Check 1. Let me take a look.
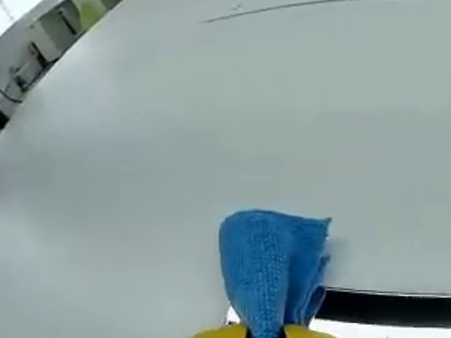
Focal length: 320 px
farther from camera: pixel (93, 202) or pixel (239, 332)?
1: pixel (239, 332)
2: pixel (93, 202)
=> 2
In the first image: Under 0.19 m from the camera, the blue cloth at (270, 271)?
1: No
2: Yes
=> 2
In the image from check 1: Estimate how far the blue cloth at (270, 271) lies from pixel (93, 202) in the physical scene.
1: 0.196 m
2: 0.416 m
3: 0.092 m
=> 1
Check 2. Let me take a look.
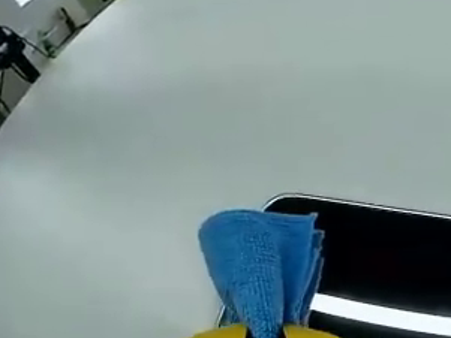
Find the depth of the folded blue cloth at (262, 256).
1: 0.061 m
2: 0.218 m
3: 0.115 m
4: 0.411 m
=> 3
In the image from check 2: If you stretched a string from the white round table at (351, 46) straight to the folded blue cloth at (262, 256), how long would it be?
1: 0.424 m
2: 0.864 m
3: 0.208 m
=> 3
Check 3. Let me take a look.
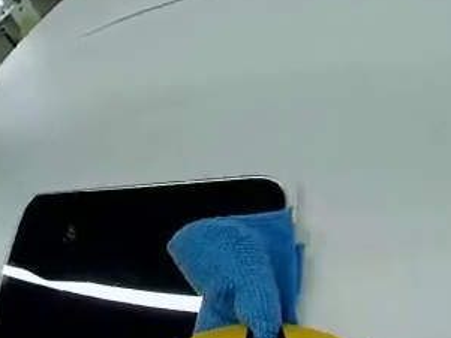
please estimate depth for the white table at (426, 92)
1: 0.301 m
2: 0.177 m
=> 2
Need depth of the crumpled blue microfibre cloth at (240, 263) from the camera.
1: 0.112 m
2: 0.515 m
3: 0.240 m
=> 1
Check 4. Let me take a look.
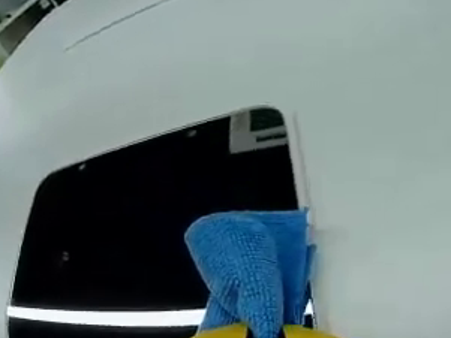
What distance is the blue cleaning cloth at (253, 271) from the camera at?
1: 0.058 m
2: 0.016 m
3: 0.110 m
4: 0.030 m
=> 3
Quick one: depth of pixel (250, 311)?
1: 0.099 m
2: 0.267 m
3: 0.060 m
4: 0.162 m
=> 1
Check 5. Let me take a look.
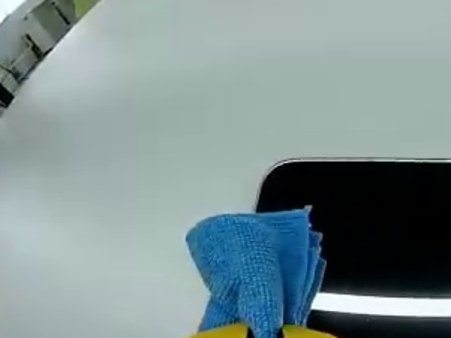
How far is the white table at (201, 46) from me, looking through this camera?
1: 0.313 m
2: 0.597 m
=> 1
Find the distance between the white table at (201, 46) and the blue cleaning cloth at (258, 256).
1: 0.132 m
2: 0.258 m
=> 2
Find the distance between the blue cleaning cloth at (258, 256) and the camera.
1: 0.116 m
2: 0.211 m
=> 1
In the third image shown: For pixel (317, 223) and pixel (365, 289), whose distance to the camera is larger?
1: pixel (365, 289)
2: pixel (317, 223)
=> 2
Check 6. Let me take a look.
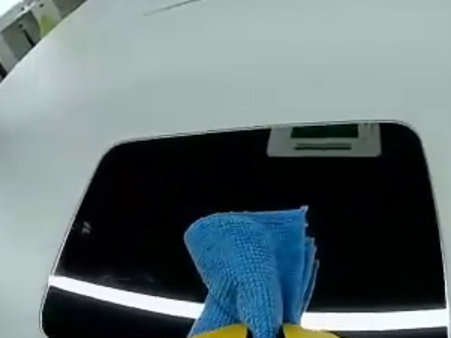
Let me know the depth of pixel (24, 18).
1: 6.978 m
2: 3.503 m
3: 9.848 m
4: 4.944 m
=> 2
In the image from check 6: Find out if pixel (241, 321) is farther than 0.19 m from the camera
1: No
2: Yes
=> 1
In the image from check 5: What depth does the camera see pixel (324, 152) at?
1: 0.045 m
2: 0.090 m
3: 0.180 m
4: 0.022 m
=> 3
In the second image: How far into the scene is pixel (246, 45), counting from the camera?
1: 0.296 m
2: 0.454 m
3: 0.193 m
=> 1
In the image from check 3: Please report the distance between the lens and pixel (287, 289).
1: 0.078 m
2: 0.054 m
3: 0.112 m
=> 3
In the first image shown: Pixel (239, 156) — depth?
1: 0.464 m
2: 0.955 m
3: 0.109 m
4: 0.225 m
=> 4
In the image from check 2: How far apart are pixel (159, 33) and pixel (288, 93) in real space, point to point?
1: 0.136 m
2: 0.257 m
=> 2
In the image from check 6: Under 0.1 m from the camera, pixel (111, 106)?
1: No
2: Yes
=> 1
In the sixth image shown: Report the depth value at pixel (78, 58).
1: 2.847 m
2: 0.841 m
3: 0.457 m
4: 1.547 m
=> 3
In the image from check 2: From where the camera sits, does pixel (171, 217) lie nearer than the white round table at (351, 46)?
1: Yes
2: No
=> 1
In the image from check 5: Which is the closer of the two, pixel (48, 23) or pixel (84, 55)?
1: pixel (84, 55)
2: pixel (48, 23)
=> 1
